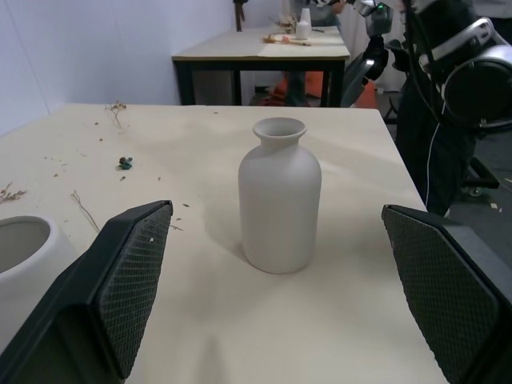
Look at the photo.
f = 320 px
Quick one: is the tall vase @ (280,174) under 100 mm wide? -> yes
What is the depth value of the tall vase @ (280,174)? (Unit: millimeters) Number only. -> 253
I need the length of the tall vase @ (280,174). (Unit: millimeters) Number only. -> 141
